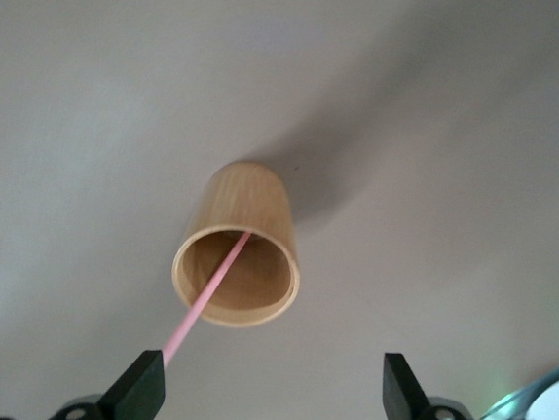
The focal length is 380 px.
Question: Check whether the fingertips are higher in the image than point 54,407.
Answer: yes

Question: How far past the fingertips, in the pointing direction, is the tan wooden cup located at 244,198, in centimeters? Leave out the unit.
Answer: 11.1

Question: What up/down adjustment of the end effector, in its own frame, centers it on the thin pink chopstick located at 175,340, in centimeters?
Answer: 2.1 down

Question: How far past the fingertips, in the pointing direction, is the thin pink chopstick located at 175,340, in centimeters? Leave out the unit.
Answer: 7.0

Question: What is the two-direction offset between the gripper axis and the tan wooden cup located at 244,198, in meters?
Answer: 0.029 to the left; 0.066 up

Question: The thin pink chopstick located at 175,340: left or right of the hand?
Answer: left

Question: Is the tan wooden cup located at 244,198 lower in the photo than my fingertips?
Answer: no

